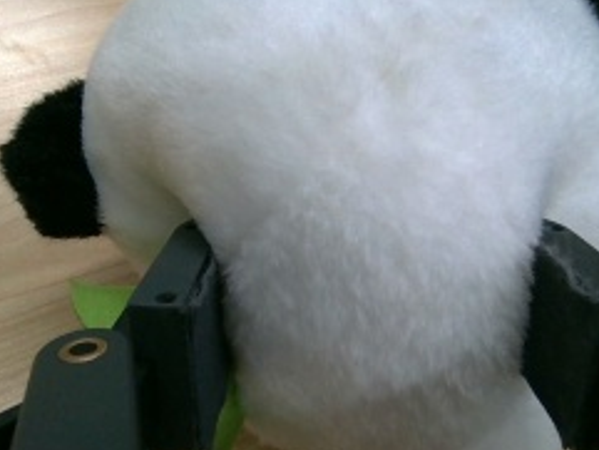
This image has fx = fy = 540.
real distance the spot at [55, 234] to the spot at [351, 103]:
2.8 in
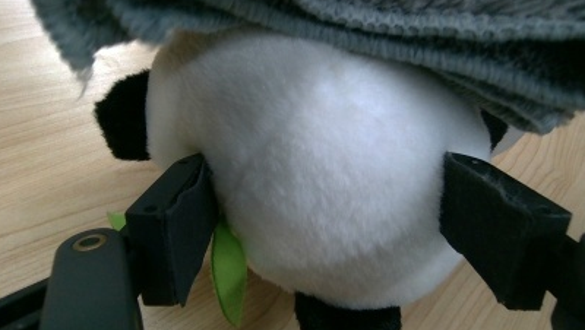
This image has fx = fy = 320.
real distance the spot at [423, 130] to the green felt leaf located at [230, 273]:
2.5 in
